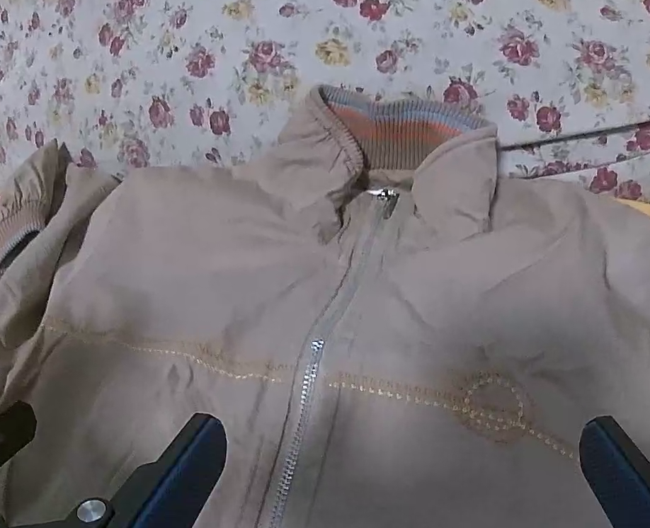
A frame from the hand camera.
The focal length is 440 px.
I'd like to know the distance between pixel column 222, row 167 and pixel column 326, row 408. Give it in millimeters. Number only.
228
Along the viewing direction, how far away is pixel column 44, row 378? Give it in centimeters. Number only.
21.0
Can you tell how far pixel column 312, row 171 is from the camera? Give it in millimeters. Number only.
305
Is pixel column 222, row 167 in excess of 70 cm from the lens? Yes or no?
No.
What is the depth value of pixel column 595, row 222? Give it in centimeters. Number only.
21.9
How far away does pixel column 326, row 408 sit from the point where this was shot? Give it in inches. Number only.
7.3
